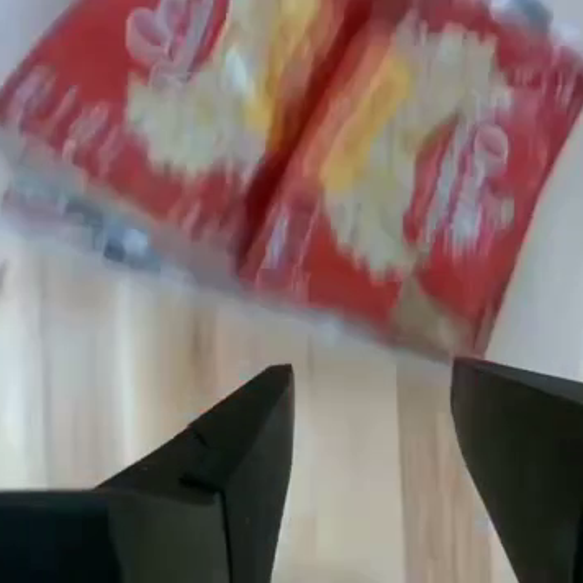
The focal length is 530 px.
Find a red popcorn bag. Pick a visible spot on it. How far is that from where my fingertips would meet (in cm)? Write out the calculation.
Where the fingertips would meet: pixel (371, 385), depth ≈ 11.0 cm
Red popcorn bag: pixel (144, 113), depth ≈ 19.4 cm
Forward = object depth − fingertip depth = 19.4 − 11.0 = 8.4 cm
Right of the fingertips ≈ -7.5 cm
Down from the fingertips ≈ -8.5 cm
Straight-line distance = √(forward² + right² + down²) = √(8.4² + (-7.5)² + (-8.5)²) = 14.1 cm
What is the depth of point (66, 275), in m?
0.252
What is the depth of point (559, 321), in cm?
29.1
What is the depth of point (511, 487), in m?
0.078
